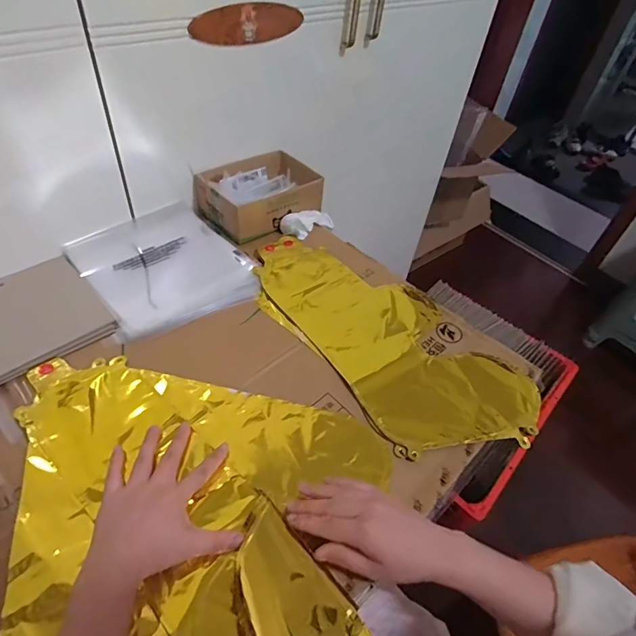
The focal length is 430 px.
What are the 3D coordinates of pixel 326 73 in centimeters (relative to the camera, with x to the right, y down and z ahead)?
(2.6, -73.8, 130.4)

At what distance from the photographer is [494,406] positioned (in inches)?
21.45

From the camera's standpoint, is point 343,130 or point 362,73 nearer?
point 362,73

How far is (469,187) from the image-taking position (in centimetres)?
157.0

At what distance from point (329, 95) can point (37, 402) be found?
47.96 inches

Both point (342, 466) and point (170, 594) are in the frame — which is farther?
point (342, 466)

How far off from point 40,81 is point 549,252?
8.031ft

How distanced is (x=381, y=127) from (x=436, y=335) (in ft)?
3.17

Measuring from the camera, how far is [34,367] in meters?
0.51

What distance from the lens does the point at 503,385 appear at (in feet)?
1.86

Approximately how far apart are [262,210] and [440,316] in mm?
333

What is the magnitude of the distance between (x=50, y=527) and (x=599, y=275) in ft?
7.99

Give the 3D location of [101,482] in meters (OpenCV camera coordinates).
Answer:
(-0.216, 0.163, 0.430)

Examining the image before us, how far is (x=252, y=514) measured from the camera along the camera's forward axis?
42.7cm

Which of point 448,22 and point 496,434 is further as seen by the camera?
point 448,22

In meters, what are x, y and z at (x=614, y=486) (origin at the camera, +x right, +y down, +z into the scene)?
(1.039, 0.590, 1.516)

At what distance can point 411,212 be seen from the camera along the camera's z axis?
1531 millimetres

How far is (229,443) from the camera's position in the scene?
47.2cm

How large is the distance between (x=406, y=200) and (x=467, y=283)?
935mm

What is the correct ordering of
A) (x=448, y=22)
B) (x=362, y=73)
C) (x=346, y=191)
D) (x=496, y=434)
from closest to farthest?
(x=496, y=434) → (x=448, y=22) → (x=362, y=73) → (x=346, y=191)

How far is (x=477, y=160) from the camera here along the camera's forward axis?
168.7 centimetres

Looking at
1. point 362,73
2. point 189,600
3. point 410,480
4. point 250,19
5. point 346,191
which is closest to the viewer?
point 189,600

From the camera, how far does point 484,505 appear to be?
756 millimetres
